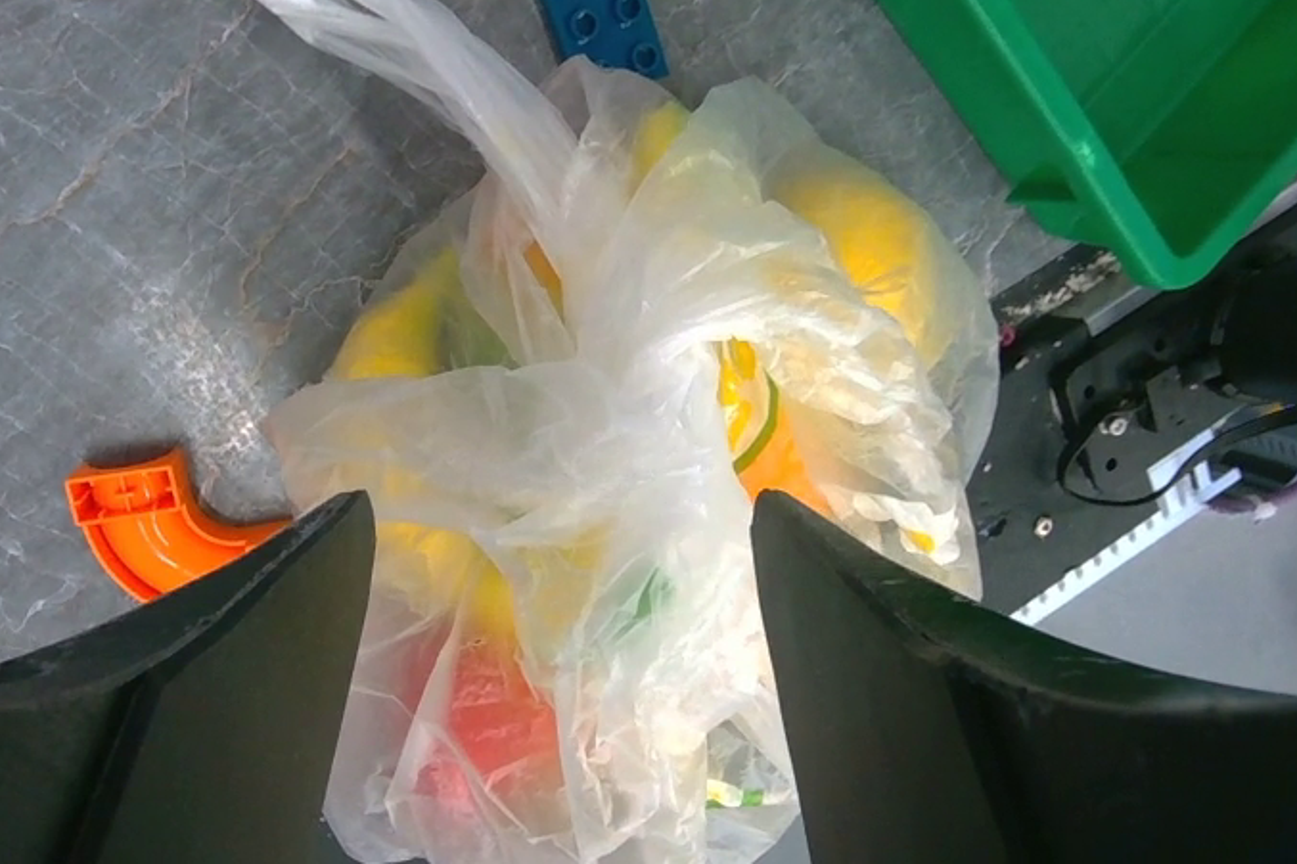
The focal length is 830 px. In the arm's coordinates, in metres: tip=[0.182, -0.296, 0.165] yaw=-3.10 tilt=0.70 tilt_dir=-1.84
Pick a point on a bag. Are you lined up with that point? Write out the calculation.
Bag: pixel (675, 328)
Spot straight below the gripper: (540, 480)
Offset right in the picture ≈ 0.029 m
Offset up in the picture ≈ 0.029 m
Picture right, in the arm's axes = (cos(yaw), sin(yaw)) = (cos(-3.10), sin(-3.10)) = (-0.999, -0.042)
Picture up, in the arm's axes = (-sin(yaw), cos(yaw)) = (0.042, -0.999)
Move = offset right · picture right + offset up · picture up = 0.029 · (-0.999, -0.042) + 0.029 · (0.042, -0.999) = (-0.028, -0.030) m
Target = tip + move = (0.182, -0.296) + (-0.028, -0.030) = (0.154, -0.326) m
Length of the move = √((-0.028)² + (-0.030)²) = 0.041 m
Lined up (within 0.02 m)? 0.041 ≥ 0.02, so no
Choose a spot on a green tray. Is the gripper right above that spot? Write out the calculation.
Green tray: pixel (1148, 69)
Spot straight below the gripper: (540, 480)
Offset right in the picture ≈ 0.283 m
Offset up in the picture ≈ 0.110 m
Picture right, in the arm's axes = (cos(yaw), sin(yaw)) = (cos(-3.10), sin(-3.10)) = (-0.999, -0.042)
Picture up, in the arm's axes = (-sin(yaw), cos(yaw)) = (0.042, -0.999)
Move = offset right · picture right + offset up · picture up = 0.283 · (-0.999, -0.042) + 0.110 · (0.042, -0.999) = (-0.278, -0.122) m
Target = tip + move = (0.182, -0.296) + (-0.278, -0.122) = (-0.096, -0.418) m
Length of the move = √((-0.278)² + (-0.122)²) = 0.304 m
Lined up (within 0.02 m)? 0.304 ≥ 0.02, so no
